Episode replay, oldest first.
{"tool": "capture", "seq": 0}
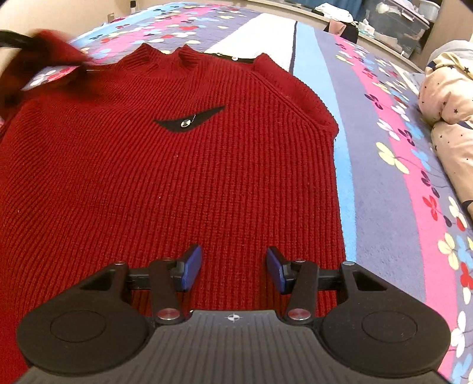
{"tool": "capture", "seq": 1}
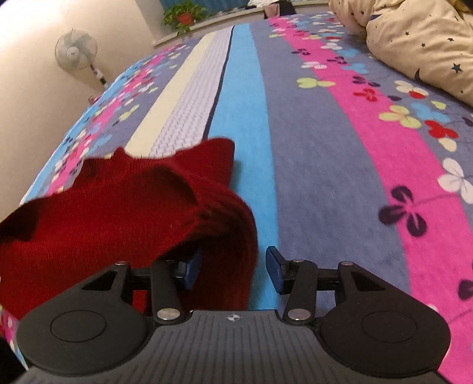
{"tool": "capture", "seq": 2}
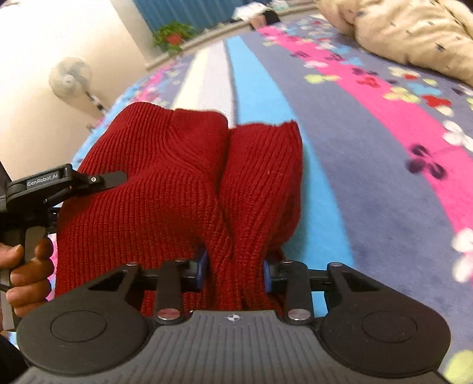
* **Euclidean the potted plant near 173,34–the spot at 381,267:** 235.1 cm.
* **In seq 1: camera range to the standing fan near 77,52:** 125.6 cm.
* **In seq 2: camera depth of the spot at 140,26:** 169.4 cm.
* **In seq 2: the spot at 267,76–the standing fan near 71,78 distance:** 191.1 cm.
